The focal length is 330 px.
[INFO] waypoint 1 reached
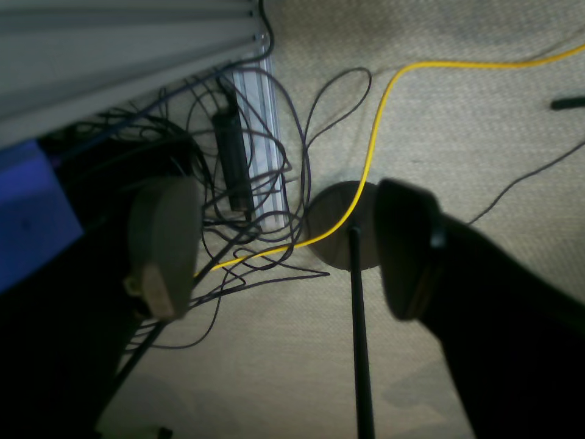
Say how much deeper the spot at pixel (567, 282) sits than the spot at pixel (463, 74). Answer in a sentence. The spot at pixel (567, 282) sits deeper in the scene than the spot at pixel (463, 74), by 20.4 cm.
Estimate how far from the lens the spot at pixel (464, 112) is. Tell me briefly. The spot at pixel (464, 112) sits 60.8 cm from the camera.
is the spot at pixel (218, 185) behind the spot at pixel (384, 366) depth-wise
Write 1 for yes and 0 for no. 0
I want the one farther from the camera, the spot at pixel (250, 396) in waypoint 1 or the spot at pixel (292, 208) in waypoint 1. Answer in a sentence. Between the spot at pixel (250, 396) in waypoint 1 and the spot at pixel (292, 208) in waypoint 1, the object deeper in the scene is the spot at pixel (250, 396) in waypoint 1.
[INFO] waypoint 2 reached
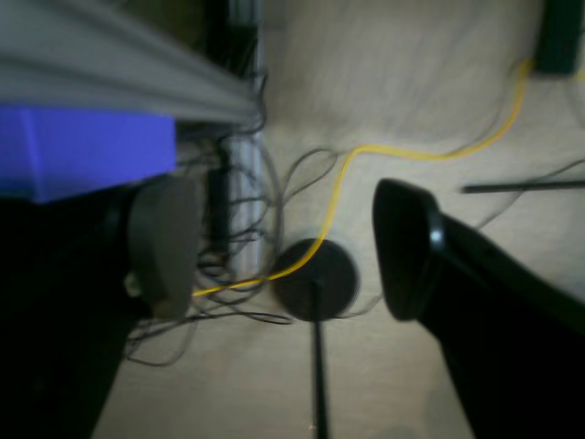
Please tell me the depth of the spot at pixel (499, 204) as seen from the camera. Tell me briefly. The spot at pixel (499, 204) sits 79.8 cm from the camera.
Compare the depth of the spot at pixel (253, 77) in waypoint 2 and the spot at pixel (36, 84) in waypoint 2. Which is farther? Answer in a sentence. Of the spot at pixel (253, 77) in waypoint 2 and the spot at pixel (36, 84) in waypoint 2, the more distant from the viewpoint is the spot at pixel (253, 77) in waypoint 2.
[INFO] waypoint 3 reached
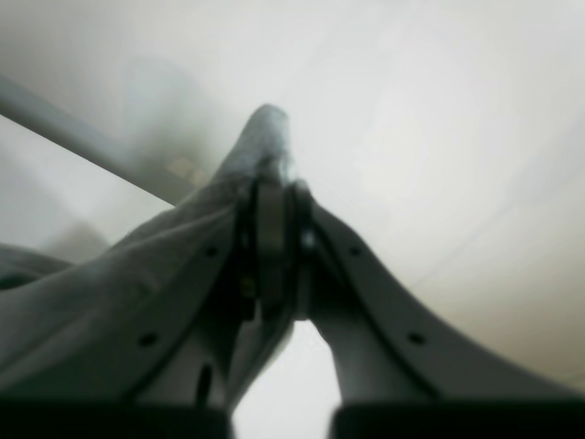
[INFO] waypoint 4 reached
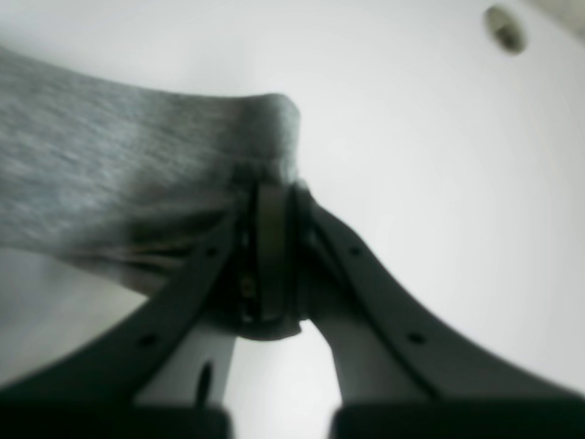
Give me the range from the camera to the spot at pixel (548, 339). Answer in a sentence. The z-distance from the camera to the spot at pixel (548, 339) is 33.3 cm.
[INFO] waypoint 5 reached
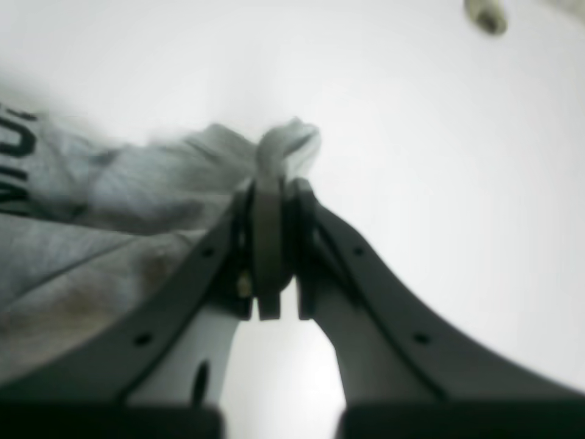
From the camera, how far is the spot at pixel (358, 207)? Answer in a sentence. Looking through the camera, the spot at pixel (358, 207) is about 31.5 cm away.
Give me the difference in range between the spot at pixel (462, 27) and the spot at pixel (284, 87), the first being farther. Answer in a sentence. The camera's distance to the spot at pixel (462, 27) is greater than its distance to the spot at pixel (284, 87) by 11.4 cm.
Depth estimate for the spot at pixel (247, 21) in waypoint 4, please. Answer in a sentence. From where the picture was taken, the spot at pixel (247, 21) in waypoint 4 is about 28.3 cm away.
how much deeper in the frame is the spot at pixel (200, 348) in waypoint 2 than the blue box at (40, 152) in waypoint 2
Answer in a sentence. The spot at pixel (200, 348) in waypoint 2 is more remote from the camera than the blue box at (40, 152) in waypoint 2 by 83.5 cm.
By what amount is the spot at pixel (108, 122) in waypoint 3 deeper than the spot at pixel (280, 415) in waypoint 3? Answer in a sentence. The difference in camera distance, the spot at pixel (108, 122) in waypoint 3 minus the spot at pixel (280, 415) in waypoint 3, is 10.8 cm.
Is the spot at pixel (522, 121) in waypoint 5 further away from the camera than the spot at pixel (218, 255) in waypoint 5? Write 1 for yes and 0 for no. 1
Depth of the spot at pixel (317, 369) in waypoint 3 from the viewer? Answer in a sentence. From the lens, the spot at pixel (317, 369) in waypoint 3 is about 52.1 cm away.
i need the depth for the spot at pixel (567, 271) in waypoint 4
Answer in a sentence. Seen from the camera, the spot at pixel (567, 271) in waypoint 4 lies at a depth of 37.1 cm.
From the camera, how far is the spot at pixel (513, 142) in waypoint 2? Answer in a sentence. From where the picture was taken, the spot at pixel (513, 142) in waypoint 2 is about 76.0 cm away.
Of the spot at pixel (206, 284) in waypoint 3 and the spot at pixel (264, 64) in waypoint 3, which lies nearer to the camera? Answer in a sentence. Looking at the spot at pixel (206, 284) in waypoint 3 and the spot at pixel (264, 64) in waypoint 3, what sits nearer the lens is the spot at pixel (206, 284) in waypoint 3.
